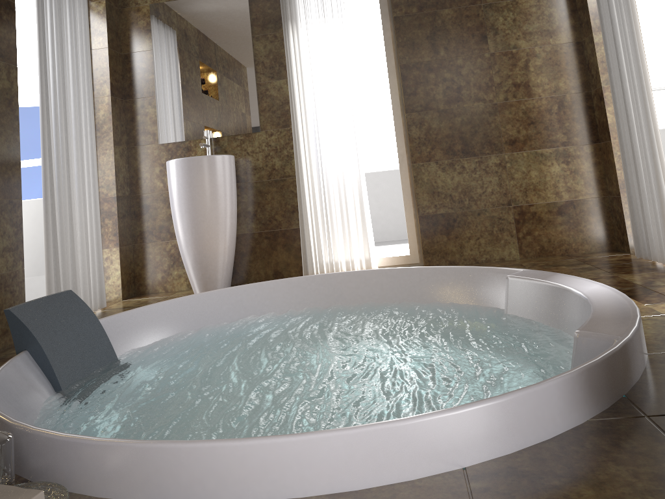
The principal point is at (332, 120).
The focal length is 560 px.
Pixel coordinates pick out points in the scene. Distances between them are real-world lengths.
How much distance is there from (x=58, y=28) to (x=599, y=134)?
3529 millimetres

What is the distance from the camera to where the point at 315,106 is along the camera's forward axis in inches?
158

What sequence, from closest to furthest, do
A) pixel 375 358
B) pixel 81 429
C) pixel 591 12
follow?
pixel 81 429 < pixel 375 358 < pixel 591 12

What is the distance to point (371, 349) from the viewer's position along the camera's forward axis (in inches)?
68.2

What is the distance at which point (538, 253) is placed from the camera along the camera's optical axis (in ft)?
12.3

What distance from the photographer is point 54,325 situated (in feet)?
5.81

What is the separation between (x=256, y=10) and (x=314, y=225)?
5.37ft

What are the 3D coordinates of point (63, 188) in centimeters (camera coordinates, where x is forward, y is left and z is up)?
(323, 155, -39)

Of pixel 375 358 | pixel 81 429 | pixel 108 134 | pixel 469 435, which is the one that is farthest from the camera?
pixel 108 134

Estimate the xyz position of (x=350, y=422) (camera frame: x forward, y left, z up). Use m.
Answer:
(1.20, -0.04, -0.65)

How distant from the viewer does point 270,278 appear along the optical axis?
394 cm

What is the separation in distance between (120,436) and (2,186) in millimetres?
1988

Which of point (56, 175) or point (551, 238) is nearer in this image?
point (56, 175)

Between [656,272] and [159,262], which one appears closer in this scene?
[656,272]

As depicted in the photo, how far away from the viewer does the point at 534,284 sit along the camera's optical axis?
1917 millimetres

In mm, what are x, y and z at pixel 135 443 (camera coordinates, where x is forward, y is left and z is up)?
(894, 314, -514)

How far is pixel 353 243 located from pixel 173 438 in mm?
2727

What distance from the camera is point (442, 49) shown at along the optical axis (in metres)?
3.99

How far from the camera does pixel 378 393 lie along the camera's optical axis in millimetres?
1353

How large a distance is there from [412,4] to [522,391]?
11.1 feet

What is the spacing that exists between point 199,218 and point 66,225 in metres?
0.78

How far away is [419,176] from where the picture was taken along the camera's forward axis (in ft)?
12.8
